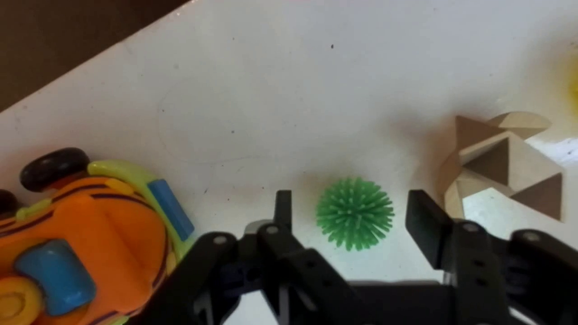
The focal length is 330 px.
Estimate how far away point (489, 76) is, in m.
0.189
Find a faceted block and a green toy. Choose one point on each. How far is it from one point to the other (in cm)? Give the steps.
Faceted block: at (532, 163), depth: about 15.1 cm
Green toy: at (355, 213), depth: about 16.3 cm
Difference across the image: about 8.2 cm
Depth difference = 16.3 - 15.1 = 1.2 cm
Total distance = sqrt(difference across the image^2 + depth difference^2) = sqrt(8.2^2 + 1.2^2) = 8.3 cm
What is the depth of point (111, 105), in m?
0.176
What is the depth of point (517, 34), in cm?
18.8
